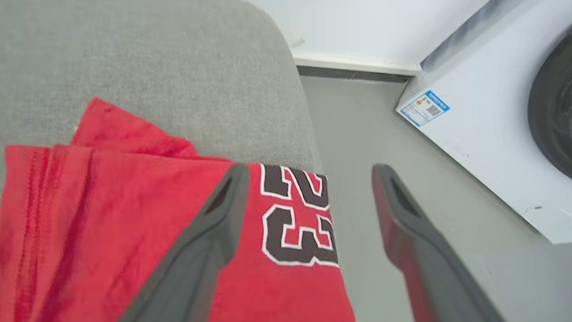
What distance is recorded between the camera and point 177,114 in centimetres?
24.6

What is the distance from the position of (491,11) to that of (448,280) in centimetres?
70.5

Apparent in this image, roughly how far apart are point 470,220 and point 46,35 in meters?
0.88

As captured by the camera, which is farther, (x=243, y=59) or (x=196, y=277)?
(x=243, y=59)

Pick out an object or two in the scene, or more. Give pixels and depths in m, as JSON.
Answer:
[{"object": "garment", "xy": [111, 234], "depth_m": 0.186}, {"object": "grey cushion", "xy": [90, 43], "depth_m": 0.243}, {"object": "white washing machine", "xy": [472, 138], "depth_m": 0.740}, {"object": "grey floor", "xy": [383, 138], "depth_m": 0.760}]

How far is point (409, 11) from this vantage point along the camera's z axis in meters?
0.59

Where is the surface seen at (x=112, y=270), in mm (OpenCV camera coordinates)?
(-98, 62, 181)

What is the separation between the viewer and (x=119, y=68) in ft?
0.80

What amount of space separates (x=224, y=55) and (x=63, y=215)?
0.18m

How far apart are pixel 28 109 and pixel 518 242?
1.03 meters

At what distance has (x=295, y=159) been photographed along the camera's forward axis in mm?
274

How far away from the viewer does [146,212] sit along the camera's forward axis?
19.7 centimetres

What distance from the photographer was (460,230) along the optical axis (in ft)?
2.47

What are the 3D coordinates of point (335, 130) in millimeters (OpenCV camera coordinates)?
(115, -72, 715)

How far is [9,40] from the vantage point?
0.22 metres

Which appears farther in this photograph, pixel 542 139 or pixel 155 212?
pixel 542 139

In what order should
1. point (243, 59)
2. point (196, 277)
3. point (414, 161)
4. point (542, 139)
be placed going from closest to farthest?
point (196, 277), point (243, 59), point (542, 139), point (414, 161)

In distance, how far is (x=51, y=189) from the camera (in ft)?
0.58
